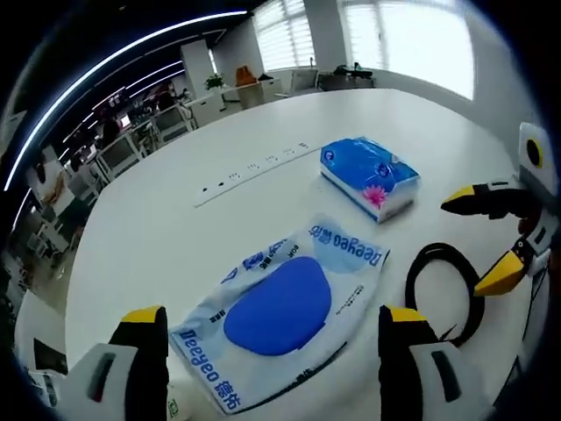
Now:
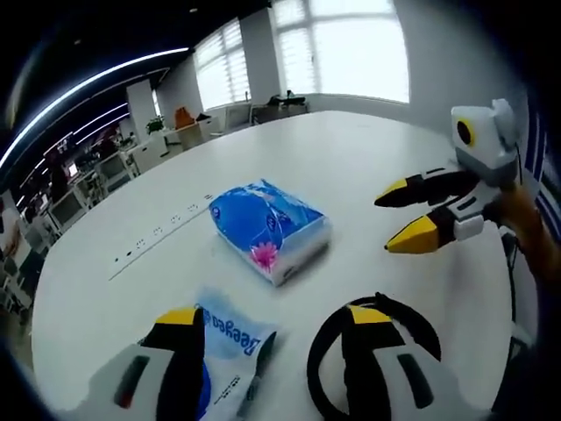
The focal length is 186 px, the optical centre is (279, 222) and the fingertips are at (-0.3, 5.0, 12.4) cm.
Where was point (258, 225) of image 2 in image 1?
[368, 171]
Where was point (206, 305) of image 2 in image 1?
[328, 227]
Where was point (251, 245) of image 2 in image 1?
[364, 185]
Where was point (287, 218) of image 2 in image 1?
[395, 169]
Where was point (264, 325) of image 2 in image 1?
[380, 247]
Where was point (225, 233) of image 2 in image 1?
[336, 174]
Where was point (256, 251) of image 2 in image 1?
[368, 191]
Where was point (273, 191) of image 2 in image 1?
[379, 147]
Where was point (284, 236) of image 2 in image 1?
[395, 181]
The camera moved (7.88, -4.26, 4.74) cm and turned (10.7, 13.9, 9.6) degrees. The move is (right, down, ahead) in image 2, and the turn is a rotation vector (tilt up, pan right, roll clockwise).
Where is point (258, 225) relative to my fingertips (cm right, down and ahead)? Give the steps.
In image 1: (368, 171)
Lens distortion: too large to triangulate
Depth by eye ≈ 20.0 cm
Right of the camera = (x - centre x) * depth / focal length = (258 - 279) * 20.0 / 186 = -2.3 cm
Down from the camera = (y - centre y) * depth / focal length = (225 - 222) * 20.0 / 186 = 0.3 cm
From the fingertips = (right, down, depth) - fingertips = (-2.3, 0.3, 20.0) - (-0.3, 5.0, 12.4) = (-2.0, -4.7, 7.6) cm
Between the fingers? no
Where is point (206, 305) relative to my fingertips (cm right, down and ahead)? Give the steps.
In image 1: (328, 227)
Lens distortion: too large to triangulate
Depth by eye ≈ 16.0 cm
Right of the camera ≈ -7.2 cm
Down from the camera ≈ 8.1 cm
From the fingertips = (right, down, depth) - fingertips = (-7.2, 8.1, 16.0) - (-0.3, 5.0, 12.4) = (-6.9, 3.1, 3.6) cm
Between the fingers? no
